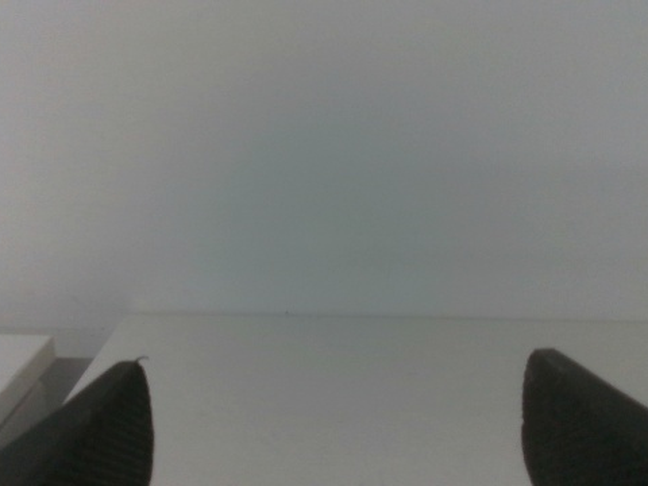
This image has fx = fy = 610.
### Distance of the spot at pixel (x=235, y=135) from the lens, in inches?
around 23.7 inches

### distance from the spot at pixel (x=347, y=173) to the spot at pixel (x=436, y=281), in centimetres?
around 15.2 centimetres

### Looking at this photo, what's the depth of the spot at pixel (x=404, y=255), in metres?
around 0.642 metres

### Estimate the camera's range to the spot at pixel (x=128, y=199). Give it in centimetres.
around 62.4 centimetres

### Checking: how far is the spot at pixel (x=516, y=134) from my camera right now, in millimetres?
around 599 millimetres

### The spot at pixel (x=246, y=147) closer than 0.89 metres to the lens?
yes

